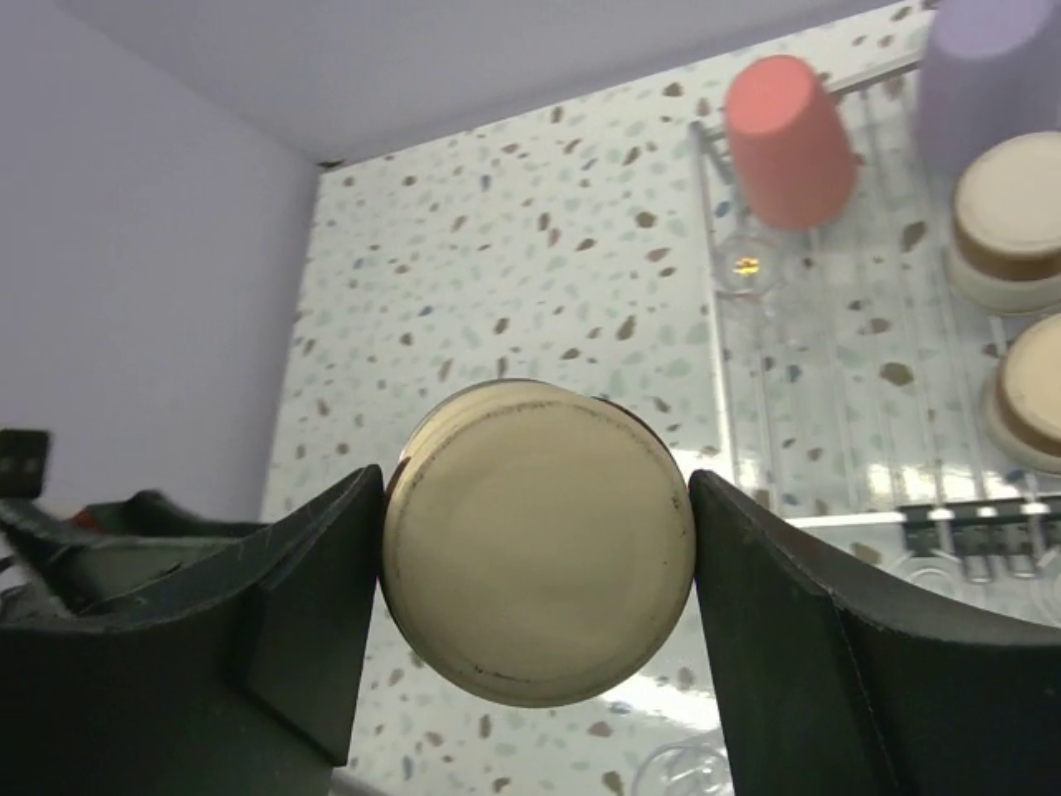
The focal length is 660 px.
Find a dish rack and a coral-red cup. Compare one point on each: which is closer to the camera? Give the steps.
Dish rack: at (849, 407), depth ≈ 46.6 cm
Coral-red cup: at (789, 148), depth ≈ 38.7 cm
Comparison: 38.7 < 46.6
Closer: coral-red cup
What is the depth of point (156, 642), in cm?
6.3
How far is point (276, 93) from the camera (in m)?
0.76
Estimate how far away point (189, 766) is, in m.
0.07
